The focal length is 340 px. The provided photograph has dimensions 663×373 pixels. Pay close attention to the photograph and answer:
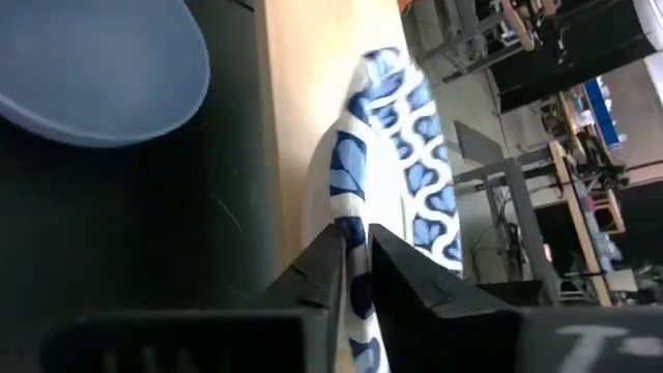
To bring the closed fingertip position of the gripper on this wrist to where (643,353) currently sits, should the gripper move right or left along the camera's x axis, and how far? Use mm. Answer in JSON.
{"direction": "right", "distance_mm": 23}

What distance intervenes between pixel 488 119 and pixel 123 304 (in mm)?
4504

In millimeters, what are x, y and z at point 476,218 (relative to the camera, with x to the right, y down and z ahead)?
(1321, 277, 3052)

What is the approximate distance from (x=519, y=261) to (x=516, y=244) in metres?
0.148

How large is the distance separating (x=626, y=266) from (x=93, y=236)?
9.987 ft

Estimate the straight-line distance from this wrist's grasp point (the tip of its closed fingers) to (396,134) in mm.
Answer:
66

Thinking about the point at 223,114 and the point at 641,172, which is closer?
the point at 223,114

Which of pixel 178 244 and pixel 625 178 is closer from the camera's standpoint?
pixel 178 244

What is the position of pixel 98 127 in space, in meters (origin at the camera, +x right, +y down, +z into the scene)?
(-0.168, -0.043, 0.244)

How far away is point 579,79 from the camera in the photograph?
12.301ft

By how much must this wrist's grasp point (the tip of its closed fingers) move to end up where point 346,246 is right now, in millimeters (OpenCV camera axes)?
(-6, -2, -15)

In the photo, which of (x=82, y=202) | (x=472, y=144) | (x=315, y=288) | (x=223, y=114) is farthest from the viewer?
(x=472, y=144)

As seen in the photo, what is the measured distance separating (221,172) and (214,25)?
0.162 metres

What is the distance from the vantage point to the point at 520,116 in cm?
519.0

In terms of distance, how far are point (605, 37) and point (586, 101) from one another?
1045 mm

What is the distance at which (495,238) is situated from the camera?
2989 millimetres

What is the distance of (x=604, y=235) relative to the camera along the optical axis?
7.209 feet

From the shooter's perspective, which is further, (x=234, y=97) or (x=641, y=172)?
(x=641, y=172)

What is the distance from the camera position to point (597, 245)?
7.059ft

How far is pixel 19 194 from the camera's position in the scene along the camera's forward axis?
0.208 m

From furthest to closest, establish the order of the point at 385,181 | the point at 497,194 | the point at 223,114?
1. the point at 497,194
2. the point at 223,114
3. the point at 385,181

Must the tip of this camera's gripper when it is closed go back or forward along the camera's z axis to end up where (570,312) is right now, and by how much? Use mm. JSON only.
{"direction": "back", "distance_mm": 72}

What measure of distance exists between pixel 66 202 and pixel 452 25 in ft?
11.111

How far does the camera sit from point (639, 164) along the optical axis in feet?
12.846

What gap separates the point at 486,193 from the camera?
307.8cm

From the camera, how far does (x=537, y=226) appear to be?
8.144ft

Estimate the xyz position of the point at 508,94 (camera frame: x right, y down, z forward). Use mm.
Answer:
(2251, -1170, 4245)
